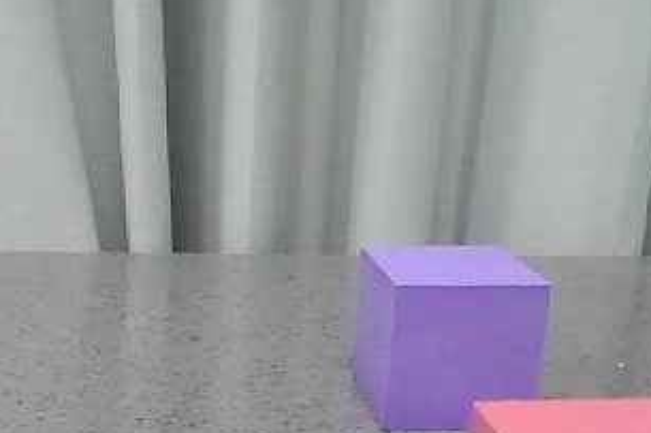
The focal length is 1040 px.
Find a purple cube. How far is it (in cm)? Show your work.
Location: (451, 312)
Endpoints: (357, 338), (543, 338)
Size in pixels = 543 - 357 = 186 px
Physical size ~ 7.7 cm
Depth = focal length * physical size / size in pixels = 1040 * 7.7 / 186 = 43.1 cm
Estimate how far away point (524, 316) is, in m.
0.396
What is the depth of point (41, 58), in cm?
61.2
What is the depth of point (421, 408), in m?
0.404
